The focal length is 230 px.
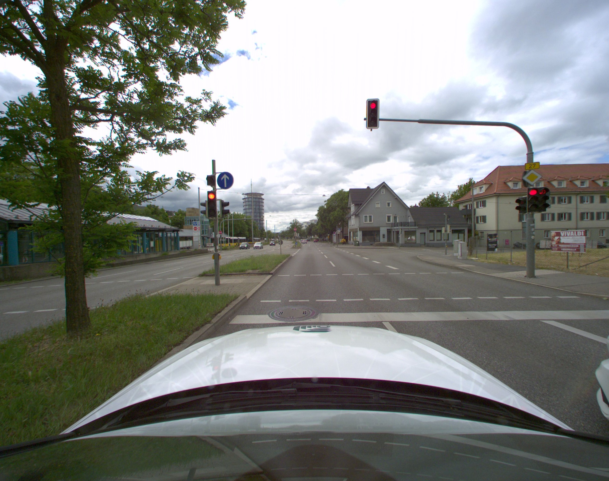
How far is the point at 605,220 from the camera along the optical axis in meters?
39.6

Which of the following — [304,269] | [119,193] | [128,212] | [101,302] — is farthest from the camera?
[304,269]

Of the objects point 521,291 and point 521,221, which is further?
point 521,221

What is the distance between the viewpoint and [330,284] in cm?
778

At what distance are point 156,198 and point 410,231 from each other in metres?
44.8

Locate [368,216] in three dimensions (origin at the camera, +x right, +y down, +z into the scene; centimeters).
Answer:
(1143, -423, 4364)

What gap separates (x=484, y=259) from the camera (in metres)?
14.0

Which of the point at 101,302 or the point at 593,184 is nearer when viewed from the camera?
the point at 101,302

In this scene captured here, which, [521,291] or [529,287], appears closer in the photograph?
[521,291]

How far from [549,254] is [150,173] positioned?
67.1 ft

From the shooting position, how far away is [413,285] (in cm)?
741

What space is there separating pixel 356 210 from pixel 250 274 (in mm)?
36841

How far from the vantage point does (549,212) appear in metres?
39.5

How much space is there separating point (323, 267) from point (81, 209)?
33.8 ft

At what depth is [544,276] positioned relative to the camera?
8.32m

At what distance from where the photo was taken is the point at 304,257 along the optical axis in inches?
762

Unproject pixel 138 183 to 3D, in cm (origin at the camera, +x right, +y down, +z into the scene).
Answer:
(-305, -98, 408)

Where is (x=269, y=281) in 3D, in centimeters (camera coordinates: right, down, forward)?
(-144, 156, 837)

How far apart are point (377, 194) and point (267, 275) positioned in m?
38.3

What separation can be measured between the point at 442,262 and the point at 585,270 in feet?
17.7

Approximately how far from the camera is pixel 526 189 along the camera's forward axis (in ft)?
129

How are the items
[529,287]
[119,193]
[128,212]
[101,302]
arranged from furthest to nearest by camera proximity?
[529,287], [101,302], [119,193], [128,212]

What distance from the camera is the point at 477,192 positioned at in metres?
44.5
